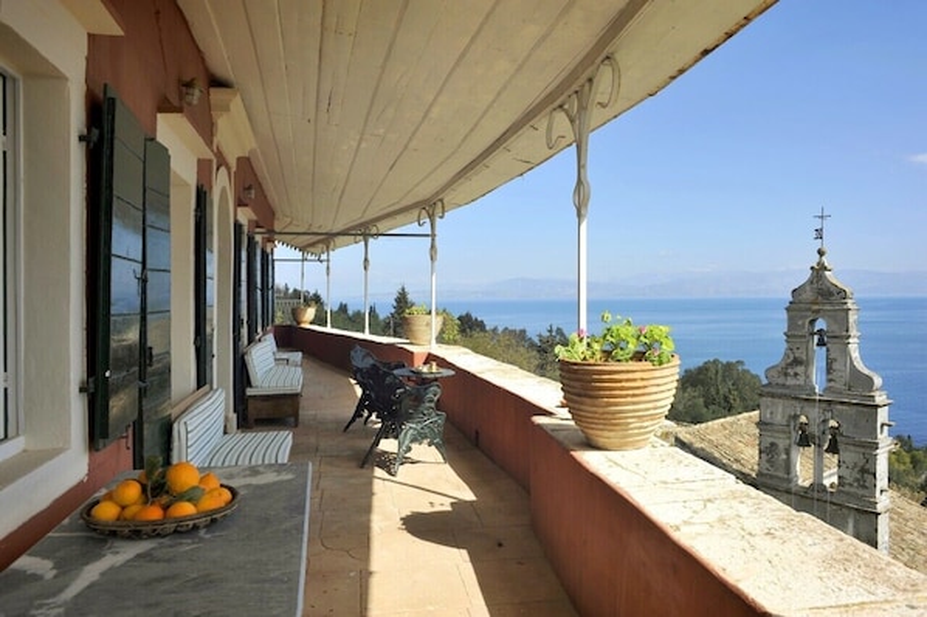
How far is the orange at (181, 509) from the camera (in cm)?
145.0
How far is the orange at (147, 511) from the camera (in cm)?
143.1
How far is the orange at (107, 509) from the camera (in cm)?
144.4
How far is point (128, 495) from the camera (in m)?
1.479
